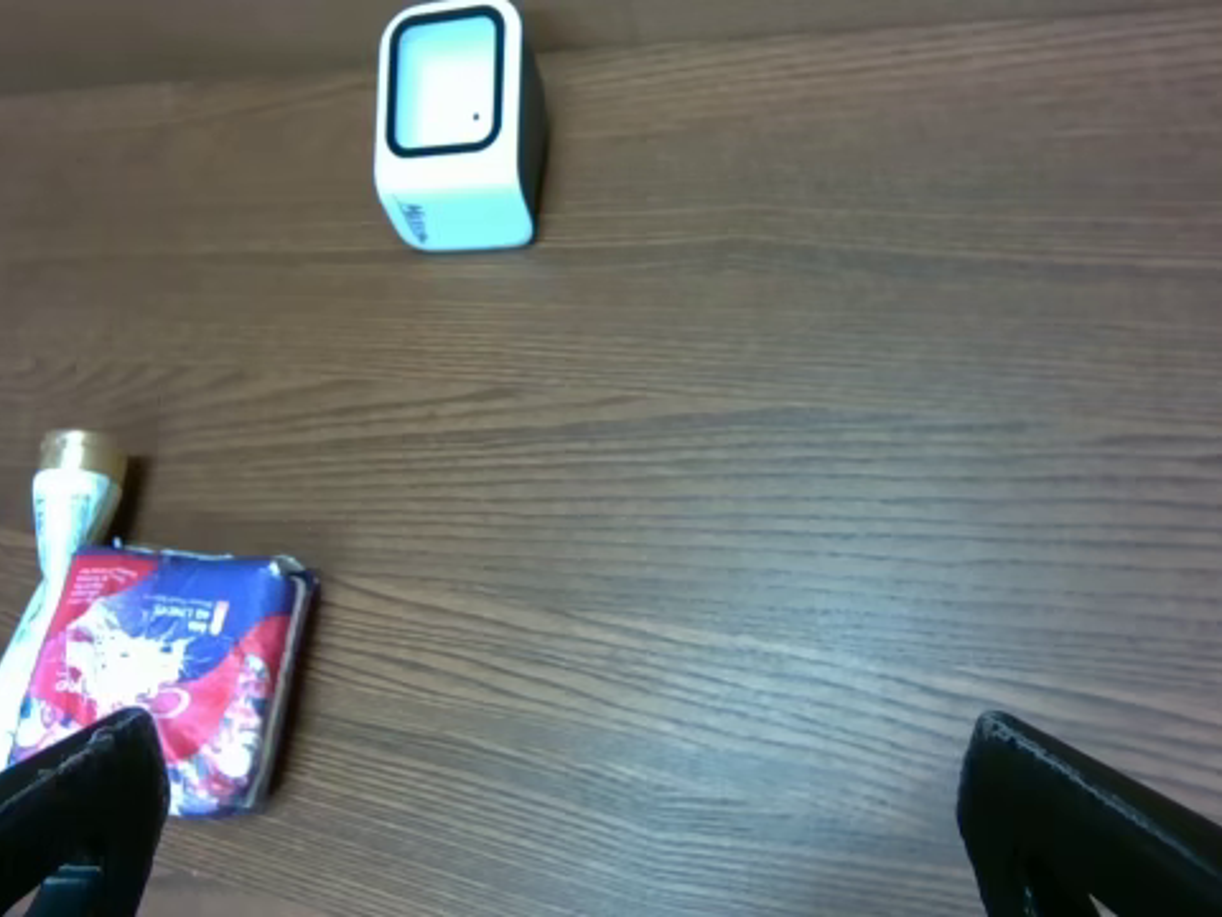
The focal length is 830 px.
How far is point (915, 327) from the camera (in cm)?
42.3
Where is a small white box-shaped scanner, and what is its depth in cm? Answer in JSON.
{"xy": [459, 149], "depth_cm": 46.5}
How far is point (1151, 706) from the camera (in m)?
0.336
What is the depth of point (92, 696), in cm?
39.3
